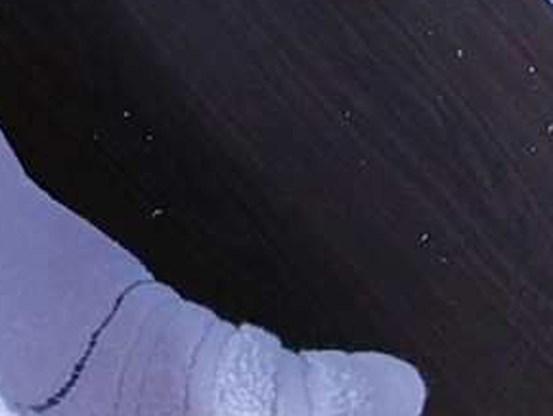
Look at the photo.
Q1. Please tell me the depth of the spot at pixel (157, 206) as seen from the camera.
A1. 40.2 cm

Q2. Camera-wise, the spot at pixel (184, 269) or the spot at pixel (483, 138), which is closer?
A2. The spot at pixel (184, 269)

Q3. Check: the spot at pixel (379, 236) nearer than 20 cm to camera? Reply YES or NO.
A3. NO

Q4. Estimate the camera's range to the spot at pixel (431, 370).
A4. 44.5 cm

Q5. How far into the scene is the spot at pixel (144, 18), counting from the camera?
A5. 42.8 cm

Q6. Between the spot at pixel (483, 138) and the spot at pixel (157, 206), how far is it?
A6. 27.6 cm

